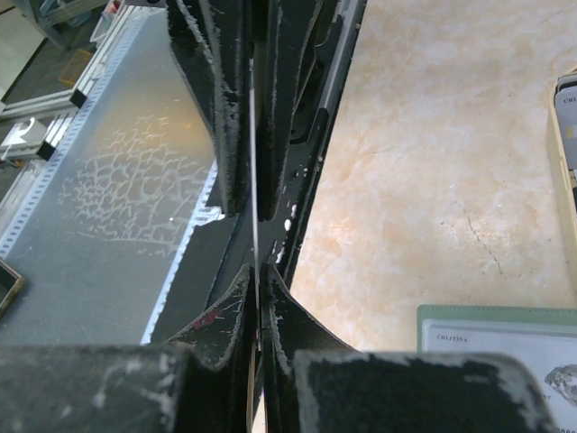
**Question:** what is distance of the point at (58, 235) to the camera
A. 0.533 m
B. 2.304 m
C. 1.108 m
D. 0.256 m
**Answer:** A

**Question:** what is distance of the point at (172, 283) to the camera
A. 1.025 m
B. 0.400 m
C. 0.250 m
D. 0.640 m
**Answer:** B

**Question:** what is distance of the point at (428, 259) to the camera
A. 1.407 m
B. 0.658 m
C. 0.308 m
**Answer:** C

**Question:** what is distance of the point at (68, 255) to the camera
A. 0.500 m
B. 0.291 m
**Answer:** A

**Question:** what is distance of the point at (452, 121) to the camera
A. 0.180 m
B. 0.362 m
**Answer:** B

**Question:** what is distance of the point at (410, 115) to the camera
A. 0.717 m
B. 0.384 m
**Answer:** B

